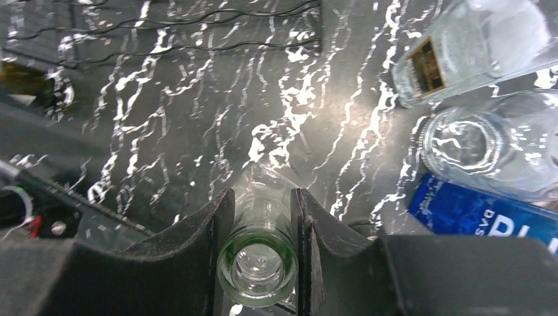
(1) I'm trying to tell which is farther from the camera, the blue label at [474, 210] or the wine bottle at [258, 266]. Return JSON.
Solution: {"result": "blue label"}
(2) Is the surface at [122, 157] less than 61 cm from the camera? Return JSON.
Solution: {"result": true}
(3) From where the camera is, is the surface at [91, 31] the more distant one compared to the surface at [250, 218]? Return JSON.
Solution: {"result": true}
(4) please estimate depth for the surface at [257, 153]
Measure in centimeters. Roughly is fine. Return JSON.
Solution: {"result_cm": 39}
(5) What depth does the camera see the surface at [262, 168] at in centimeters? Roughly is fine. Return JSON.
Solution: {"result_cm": 39}
